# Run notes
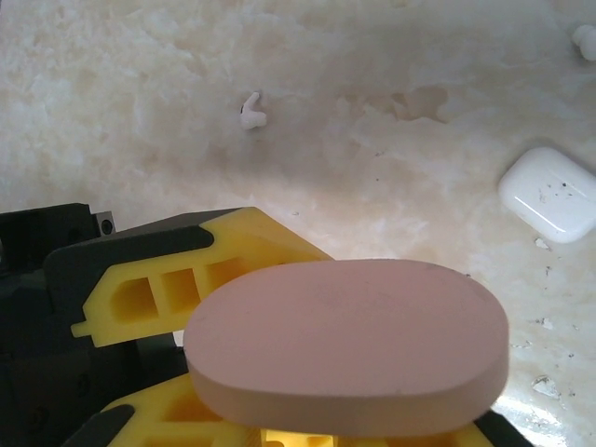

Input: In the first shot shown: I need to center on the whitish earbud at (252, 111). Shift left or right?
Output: left
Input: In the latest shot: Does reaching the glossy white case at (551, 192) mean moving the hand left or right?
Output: right
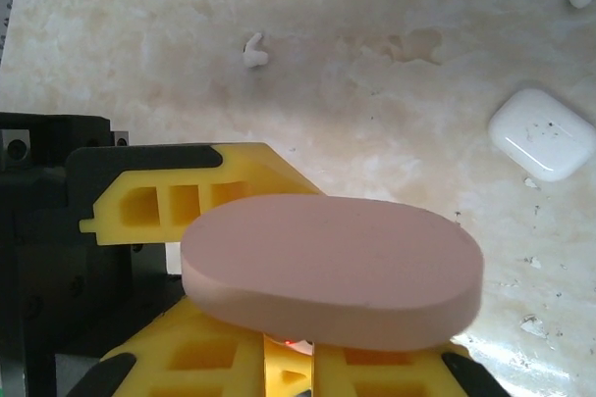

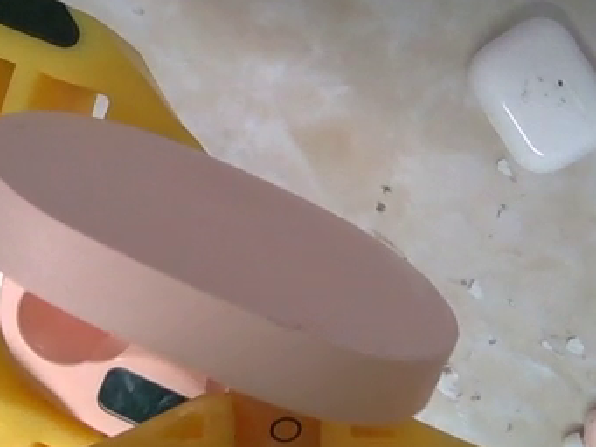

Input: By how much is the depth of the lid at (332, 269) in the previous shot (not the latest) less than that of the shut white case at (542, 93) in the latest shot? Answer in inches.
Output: 8.1 in
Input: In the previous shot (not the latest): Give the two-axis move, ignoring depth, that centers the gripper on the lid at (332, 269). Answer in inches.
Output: right: 0.3 in and up: 1.1 in
